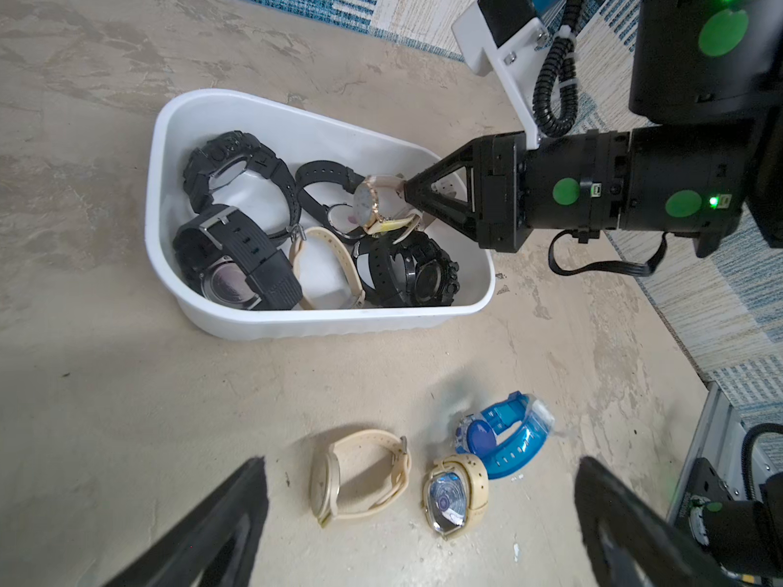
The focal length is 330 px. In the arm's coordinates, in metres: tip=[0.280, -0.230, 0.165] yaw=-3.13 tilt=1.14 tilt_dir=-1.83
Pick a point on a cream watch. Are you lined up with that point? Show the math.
Cream watch: at (359, 474)
Where the gripper would land if lowered vertically: (311, 497)
Offset right in the picture: about 0.034 m
Offset up in the picture: about 0.014 m
Picture right, in the arm's axes = (cos(yaw), sin(yaw)) = (cos(-3.13), sin(-3.13)) = (-1.000, -0.012)
Picture up, in the arm's axes = (-sin(yaw), cos(yaw)) = (0.012, -1.000)
Move = offset right * picture right + offset up * picture up = 0.034 * (-1.000, -0.012) + 0.014 * (0.012, -1.000) = (-0.034, -0.014) m
Target = tip + move = (0.280, -0.230) + (-0.034, -0.014) = (0.246, -0.244) m
Distance to move = sqrt((-0.034)^2 + (-0.014)^2) = 0.037 m
Lined up (within 0.02 m)? 0.037 >= 0.02, so no
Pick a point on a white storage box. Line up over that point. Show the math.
White storage box: at (325, 321)
Where the gripper would land if lowered vertically: (311, 497)
Offset right in the picture: about -0.018 m, after correcting for the viewing angle (in raw pixels, the point is right of the landing spot)
Offset up in the picture: about 0.079 m
Picture right, in the arm's axes = (cos(yaw), sin(yaw)) = (cos(-3.13), sin(-3.13)) = (-1.000, -0.012)
Picture up, in the arm's axes = (-sin(yaw), cos(yaw)) = (0.012, -1.000)
Move = offset right * picture right + offset up * picture up = -0.018 * (-1.000, -0.012) + 0.079 * (0.012, -1.000) = (0.019, -0.079) m
Target = tip + move = (0.280, -0.230) + (0.019, -0.079) = (0.299, -0.309) m
Distance to move = sqrt(0.019^2 + (-0.079)^2) = 0.081 m
Already lined up (within 0.02 m)? 0.081 >= 0.02, so no
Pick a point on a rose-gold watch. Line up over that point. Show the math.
Rose-gold watch: at (371, 205)
Where the gripper would land if lowered vertically: (311, 497)
Offset right in the picture: about 0.001 m
Offset up in the picture: about 0.179 m
Picture right, in the arm's axes = (cos(yaw), sin(yaw)) = (cos(-3.13), sin(-3.13)) = (-1.000, -0.012)
Picture up, in the arm's axes = (-sin(yaw), cos(yaw)) = (0.012, -1.000)
Move = offset right * picture right + offset up * picture up = 0.001 * (-1.000, -0.012) + 0.179 * (0.012, -1.000) = (0.001, -0.179) m
Target = tip + move = (0.280, -0.230) + (0.001, -0.179) = (0.281, -0.409) m
Distance to move = sqrt(0.001^2 + (-0.179)^2) = 0.179 m
Already lined up (within 0.02 m)? 0.179 >= 0.02, so no
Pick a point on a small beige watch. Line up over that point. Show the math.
Small beige watch: at (455, 495)
Where the gripper would land if lowered vertically: (311, 497)
Offset right in the picture: about 0.094 m
Offset up in the picture: about 0.002 m
Picture right, in the arm's axes = (cos(yaw), sin(yaw)) = (cos(-3.13), sin(-3.13)) = (-1.000, -0.012)
Picture up, in the arm's axes = (-sin(yaw), cos(yaw)) = (0.012, -1.000)
Move = offset right * picture right + offset up * picture up = 0.094 * (-1.000, -0.012) + 0.002 * (0.012, -1.000) = (-0.094, -0.003) m
Target = tip + move = (0.280, -0.230) + (-0.094, -0.003) = (0.186, -0.233) m
Distance to move = sqrt((-0.094)^2 + (-0.003)^2) = 0.094 m
Already lined up (within 0.02 m)? 0.094 >= 0.02, so no
